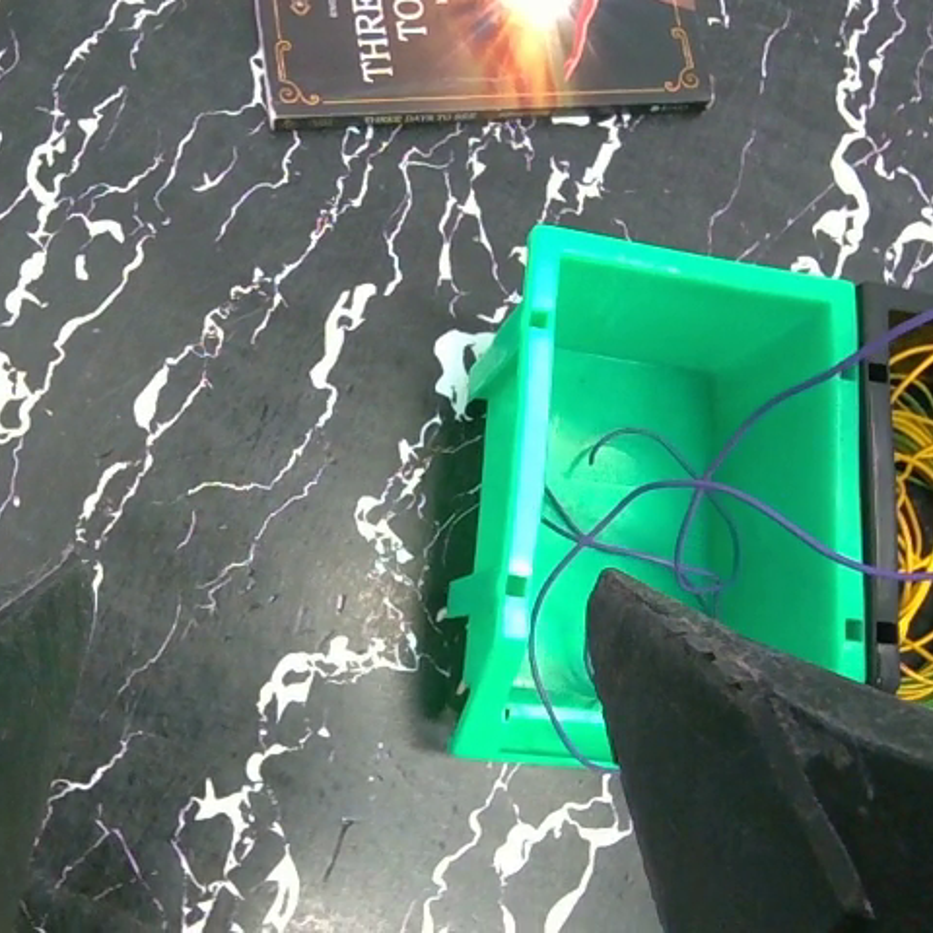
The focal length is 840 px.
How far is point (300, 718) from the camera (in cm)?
32.1
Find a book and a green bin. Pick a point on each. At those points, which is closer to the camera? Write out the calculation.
Book: at (370, 59), depth ≈ 37.7 cm
Green bin: at (656, 339), depth ≈ 33.9 cm
Depths: 33.9 < 37.7
Closer: green bin
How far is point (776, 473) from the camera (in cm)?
31.2
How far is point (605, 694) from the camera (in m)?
0.14
